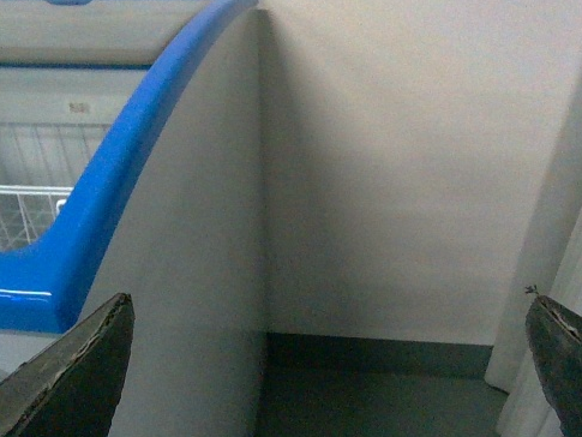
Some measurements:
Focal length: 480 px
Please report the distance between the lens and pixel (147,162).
310 mm
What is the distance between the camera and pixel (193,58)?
403 mm
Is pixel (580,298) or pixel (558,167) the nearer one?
pixel (580,298)
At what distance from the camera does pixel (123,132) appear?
303 mm
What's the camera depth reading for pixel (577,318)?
90 mm
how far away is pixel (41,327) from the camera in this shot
228 mm
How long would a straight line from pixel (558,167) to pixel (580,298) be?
232 mm
